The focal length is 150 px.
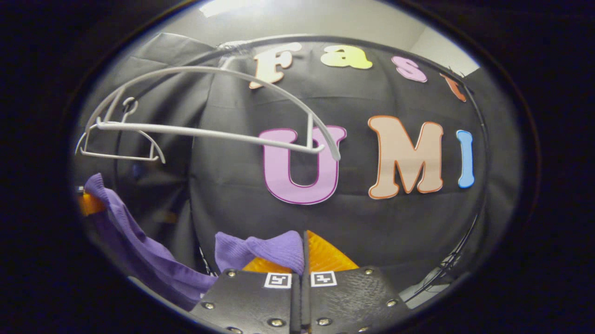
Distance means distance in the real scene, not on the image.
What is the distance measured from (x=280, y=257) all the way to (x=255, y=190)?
0.43 m

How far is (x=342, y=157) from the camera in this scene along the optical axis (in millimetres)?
444

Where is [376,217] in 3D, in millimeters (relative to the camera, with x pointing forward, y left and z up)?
(409, -252, -170)

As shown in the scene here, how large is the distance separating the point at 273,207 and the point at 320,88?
513 mm

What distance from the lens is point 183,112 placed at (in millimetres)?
415

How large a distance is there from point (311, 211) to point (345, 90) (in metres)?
0.50

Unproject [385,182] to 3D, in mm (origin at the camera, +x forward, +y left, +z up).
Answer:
(408, -271, -40)

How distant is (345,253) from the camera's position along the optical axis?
0.41 m

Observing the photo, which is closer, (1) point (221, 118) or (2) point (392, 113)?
(2) point (392, 113)

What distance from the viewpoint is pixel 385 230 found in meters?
0.40

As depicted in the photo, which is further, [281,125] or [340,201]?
[281,125]

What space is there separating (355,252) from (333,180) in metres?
0.30

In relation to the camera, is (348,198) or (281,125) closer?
(348,198)

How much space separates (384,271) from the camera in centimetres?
36.5

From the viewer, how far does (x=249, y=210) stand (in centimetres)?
50.0

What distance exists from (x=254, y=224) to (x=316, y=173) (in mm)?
305

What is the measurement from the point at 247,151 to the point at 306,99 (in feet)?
0.99

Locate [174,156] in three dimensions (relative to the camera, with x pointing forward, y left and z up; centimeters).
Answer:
(42.5, 48.3, 6.5)

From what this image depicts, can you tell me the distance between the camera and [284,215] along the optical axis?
18.53 inches

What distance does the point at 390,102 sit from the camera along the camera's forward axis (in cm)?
40.7

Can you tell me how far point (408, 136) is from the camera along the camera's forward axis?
1.265 ft
